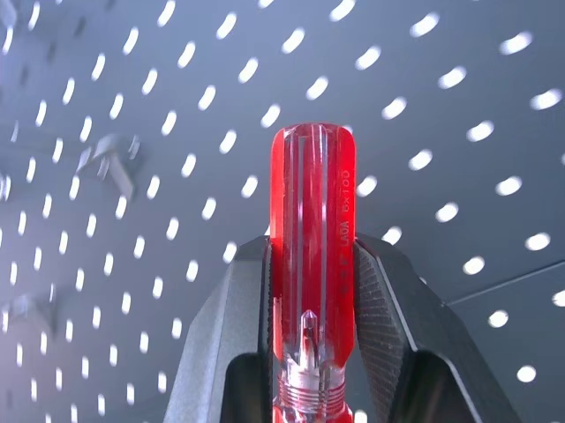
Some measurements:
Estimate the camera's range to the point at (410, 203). That's 12.8 cm.
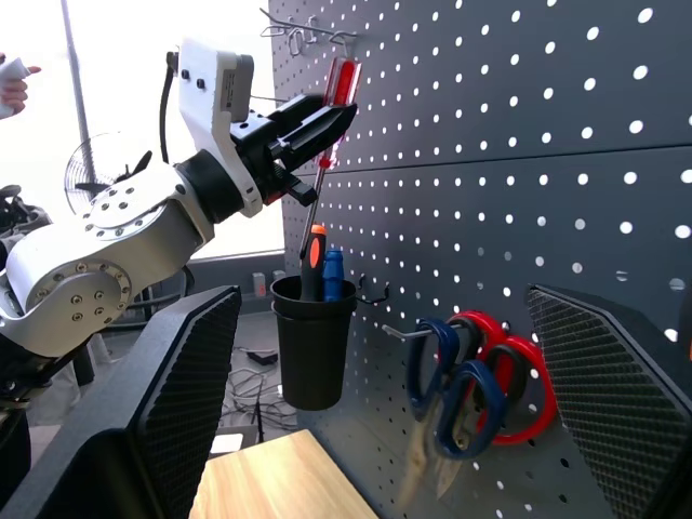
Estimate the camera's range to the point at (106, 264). That's 23.3 cm.
